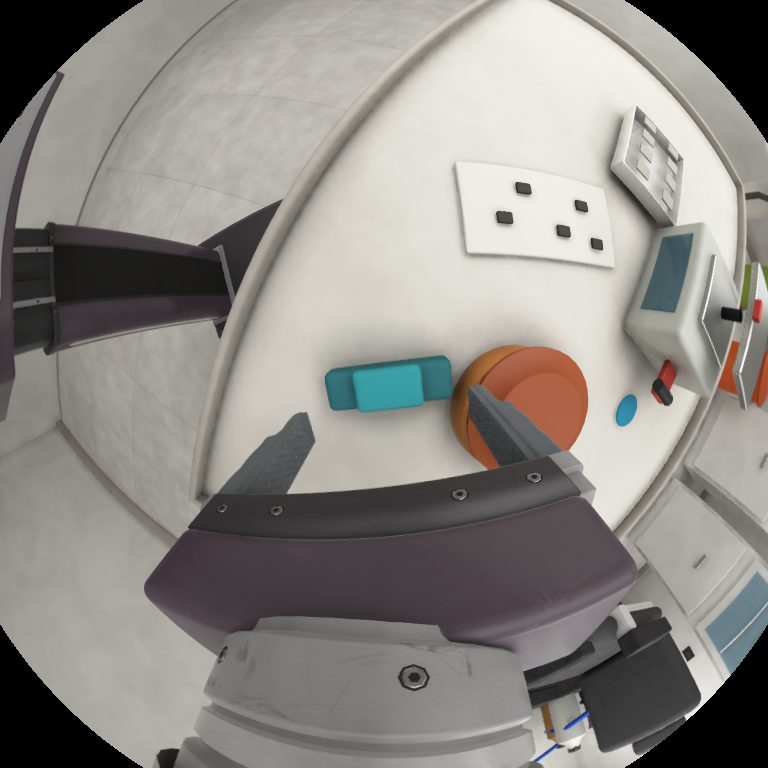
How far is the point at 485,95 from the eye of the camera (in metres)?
0.161

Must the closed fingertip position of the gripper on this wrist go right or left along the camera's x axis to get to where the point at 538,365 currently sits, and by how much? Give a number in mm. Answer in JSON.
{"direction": "right", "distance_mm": 124}

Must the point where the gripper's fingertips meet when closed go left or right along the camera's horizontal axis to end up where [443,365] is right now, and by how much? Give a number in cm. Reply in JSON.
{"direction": "right", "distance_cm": 4.6}

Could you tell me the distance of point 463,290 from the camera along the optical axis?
22.8cm

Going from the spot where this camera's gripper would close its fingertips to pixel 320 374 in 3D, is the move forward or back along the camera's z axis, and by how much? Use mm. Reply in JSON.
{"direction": "forward", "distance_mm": 71}

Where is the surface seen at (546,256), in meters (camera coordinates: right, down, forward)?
(0.154, -0.121, 0.207)

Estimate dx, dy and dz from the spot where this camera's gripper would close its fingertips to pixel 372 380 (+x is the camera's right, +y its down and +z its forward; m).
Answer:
(-0.012, -0.025, 0.032)

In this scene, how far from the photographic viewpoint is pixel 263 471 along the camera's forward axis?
0.378ft

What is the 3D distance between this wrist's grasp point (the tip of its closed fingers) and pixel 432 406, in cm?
8.6

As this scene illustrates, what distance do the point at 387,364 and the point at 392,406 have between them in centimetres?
3.6

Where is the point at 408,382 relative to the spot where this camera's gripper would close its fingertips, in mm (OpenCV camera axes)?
(16, -23, 32)

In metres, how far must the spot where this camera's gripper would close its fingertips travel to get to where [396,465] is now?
0.114

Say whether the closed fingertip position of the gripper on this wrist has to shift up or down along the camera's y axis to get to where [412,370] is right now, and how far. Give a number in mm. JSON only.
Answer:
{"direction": "up", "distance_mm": 32}

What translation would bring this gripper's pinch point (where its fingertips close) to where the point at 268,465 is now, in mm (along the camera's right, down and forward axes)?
(-59, 18, -64)

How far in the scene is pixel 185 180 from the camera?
88.2 cm

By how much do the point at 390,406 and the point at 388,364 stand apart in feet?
0.116

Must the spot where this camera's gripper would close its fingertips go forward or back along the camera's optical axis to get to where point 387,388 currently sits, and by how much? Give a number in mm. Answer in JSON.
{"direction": "forward", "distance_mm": 34}

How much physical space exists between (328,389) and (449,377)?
10.3 cm

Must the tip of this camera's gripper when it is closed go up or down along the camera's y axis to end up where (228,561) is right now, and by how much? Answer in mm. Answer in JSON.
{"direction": "down", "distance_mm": 20}

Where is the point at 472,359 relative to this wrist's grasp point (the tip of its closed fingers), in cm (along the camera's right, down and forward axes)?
(7.9, -4.5, 6.0)
